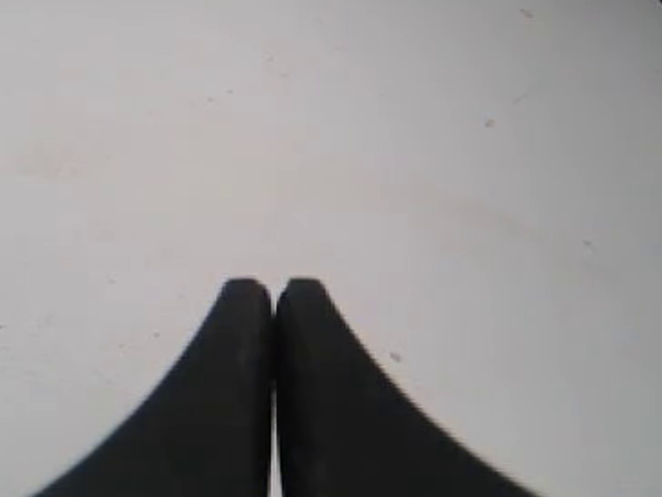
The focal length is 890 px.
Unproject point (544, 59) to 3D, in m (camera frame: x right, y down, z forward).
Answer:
(0.128, -0.114, 0.541)

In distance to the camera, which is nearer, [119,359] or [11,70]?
[119,359]

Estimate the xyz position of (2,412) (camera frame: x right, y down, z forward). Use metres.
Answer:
(-0.119, 0.059, 0.328)

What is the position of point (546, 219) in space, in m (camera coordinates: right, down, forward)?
(0.099, -0.014, 0.427)

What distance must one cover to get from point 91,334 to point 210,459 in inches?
11.65

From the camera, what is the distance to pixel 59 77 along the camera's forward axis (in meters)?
0.51

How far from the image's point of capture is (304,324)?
0.10 m

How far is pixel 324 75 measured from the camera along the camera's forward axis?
519 millimetres

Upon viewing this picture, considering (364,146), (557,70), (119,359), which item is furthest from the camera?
(557,70)

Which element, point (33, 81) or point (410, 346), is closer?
point (410, 346)

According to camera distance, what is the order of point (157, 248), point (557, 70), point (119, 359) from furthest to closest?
point (557, 70) → point (157, 248) → point (119, 359)

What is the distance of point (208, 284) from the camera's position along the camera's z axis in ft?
1.26

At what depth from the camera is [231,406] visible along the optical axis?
0.09 metres

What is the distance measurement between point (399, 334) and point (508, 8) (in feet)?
1.02

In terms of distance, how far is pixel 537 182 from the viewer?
1.468 ft

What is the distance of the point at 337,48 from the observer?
546 mm

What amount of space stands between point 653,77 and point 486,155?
13.5 cm

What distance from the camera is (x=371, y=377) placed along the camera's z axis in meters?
0.09

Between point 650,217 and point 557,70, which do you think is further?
point 557,70

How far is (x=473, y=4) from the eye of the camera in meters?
0.60

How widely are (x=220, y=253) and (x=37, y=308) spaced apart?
0.08m

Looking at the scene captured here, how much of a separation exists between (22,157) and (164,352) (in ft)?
0.52

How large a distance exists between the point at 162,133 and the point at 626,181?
0.23 m
